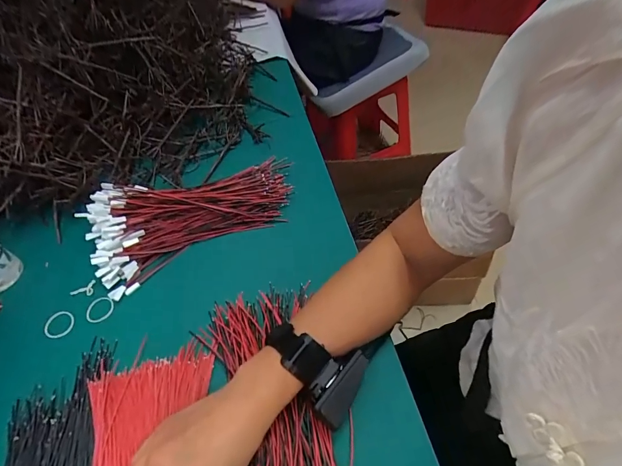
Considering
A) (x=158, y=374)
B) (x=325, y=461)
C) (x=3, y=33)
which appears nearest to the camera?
(x=325, y=461)

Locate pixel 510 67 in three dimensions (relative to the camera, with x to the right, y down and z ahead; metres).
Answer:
(0.126, -0.105, 0.233)

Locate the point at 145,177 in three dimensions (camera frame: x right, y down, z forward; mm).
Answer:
(-263, -88, 585)

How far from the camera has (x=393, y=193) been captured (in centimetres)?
127.5

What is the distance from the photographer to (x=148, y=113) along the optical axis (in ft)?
1.957

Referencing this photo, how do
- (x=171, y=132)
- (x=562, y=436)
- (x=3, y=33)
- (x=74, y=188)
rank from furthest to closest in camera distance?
(x=171, y=132), (x=74, y=188), (x=3, y=33), (x=562, y=436)

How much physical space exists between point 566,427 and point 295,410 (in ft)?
0.707

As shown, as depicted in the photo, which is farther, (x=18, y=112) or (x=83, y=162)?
(x=83, y=162)

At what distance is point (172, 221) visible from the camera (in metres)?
0.499

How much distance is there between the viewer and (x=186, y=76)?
596 millimetres

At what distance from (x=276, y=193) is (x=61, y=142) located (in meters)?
0.315

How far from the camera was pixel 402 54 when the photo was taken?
4.205 feet

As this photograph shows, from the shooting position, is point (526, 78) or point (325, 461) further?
point (325, 461)

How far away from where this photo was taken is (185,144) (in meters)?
0.607

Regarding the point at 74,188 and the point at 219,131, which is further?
the point at 219,131

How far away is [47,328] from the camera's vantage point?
0.451 m

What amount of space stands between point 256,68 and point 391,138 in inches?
50.09

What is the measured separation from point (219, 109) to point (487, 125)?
47.6 centimetres

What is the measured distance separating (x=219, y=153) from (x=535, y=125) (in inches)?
19.52

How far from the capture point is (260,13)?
85.0 centimetres

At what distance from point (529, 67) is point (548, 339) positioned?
6.84 inches

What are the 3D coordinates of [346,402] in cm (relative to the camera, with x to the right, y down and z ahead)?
(3.2, 15.6, 33.9)

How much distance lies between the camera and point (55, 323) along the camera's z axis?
45.5 cm
